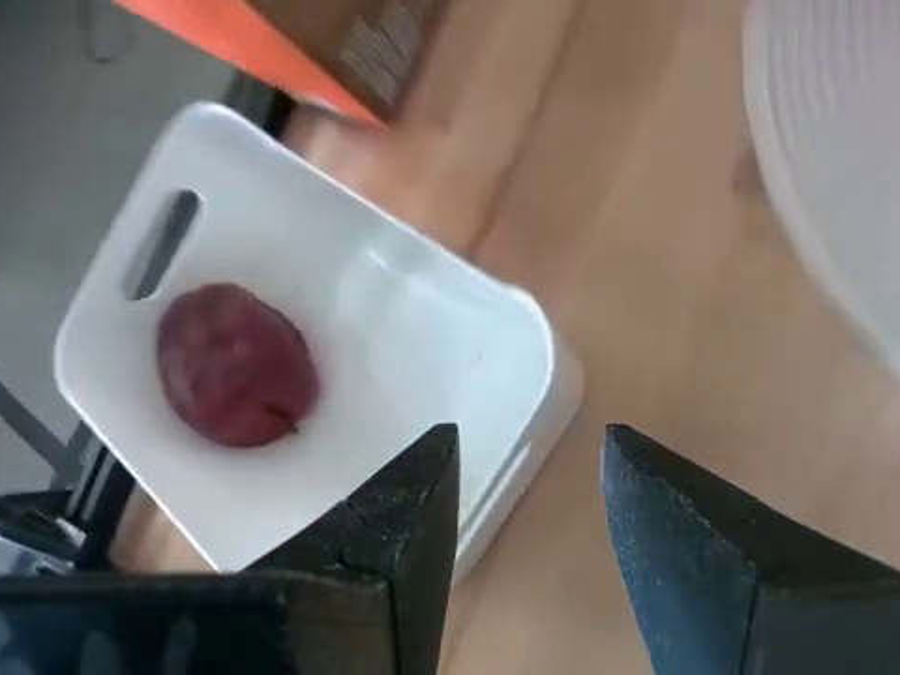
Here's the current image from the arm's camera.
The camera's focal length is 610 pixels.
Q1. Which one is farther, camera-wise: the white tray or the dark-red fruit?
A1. The white tray

